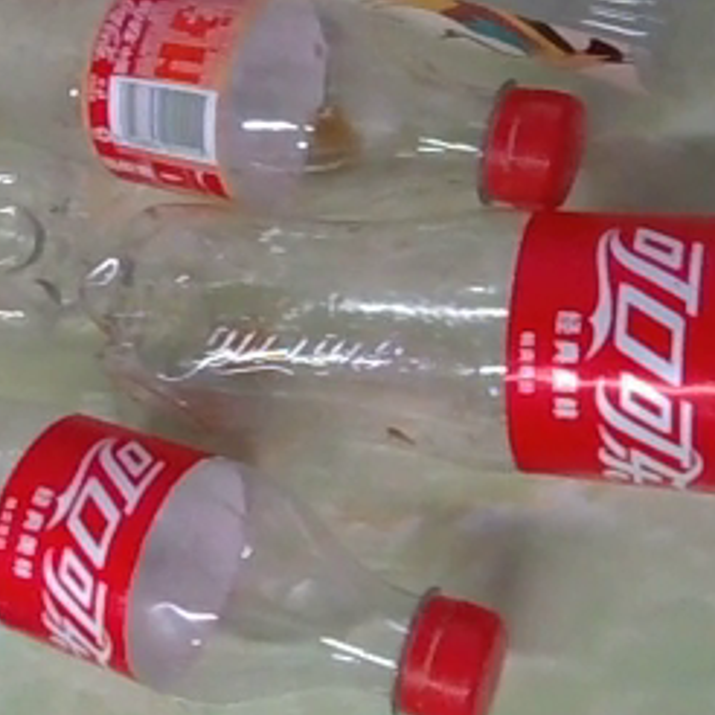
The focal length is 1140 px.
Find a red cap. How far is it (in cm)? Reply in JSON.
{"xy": [460, 637], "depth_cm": 25.9}
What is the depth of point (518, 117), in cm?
27.4
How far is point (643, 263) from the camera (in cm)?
24.2
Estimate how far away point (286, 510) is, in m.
0.293
